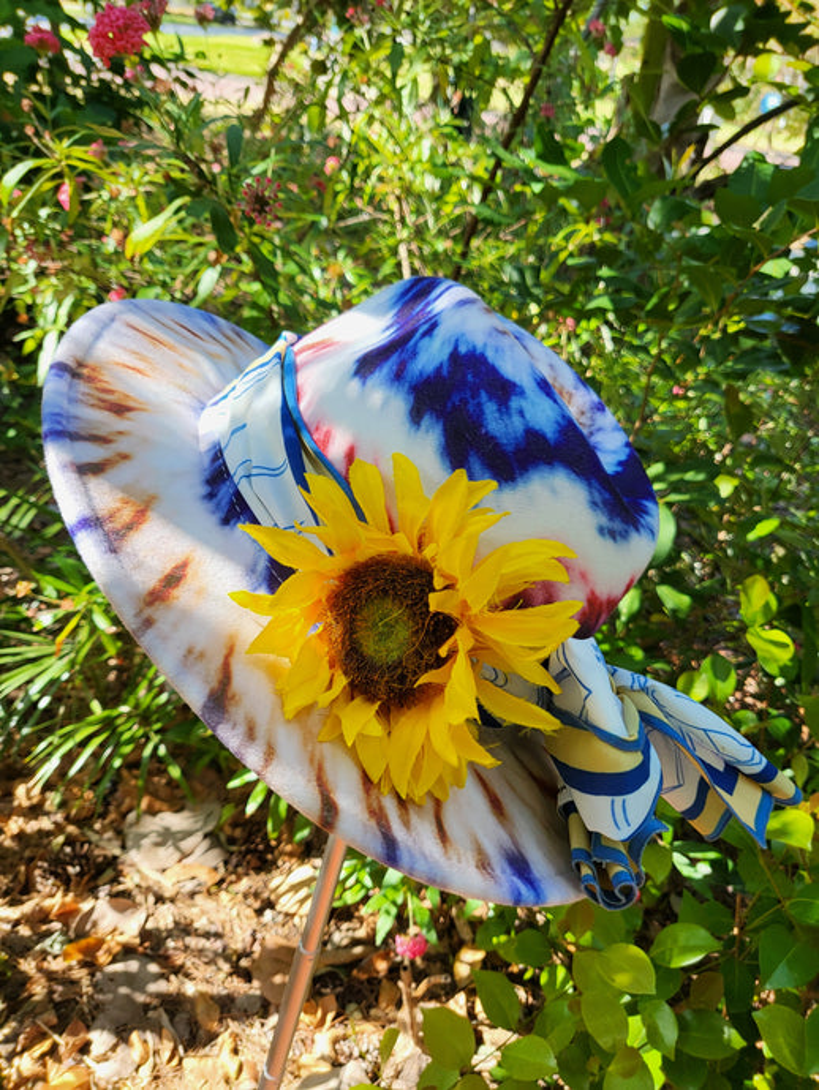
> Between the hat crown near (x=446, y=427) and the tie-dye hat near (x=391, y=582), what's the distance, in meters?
approximately 0.077 m
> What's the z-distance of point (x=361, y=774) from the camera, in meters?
approximately 0.439 m
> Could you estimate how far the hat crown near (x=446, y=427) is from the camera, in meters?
approximately 0.450 m
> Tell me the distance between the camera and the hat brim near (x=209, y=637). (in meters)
approximately 0.457 m
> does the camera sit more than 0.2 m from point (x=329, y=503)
yes
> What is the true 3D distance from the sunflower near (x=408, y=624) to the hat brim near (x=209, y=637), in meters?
approximately 0.097 m
